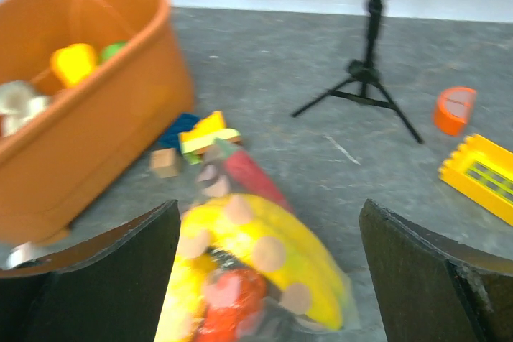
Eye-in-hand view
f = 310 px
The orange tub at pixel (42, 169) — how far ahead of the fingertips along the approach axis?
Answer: Approximately 13.1 cm.
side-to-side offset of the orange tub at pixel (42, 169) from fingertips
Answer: Left: 24.9 cm.
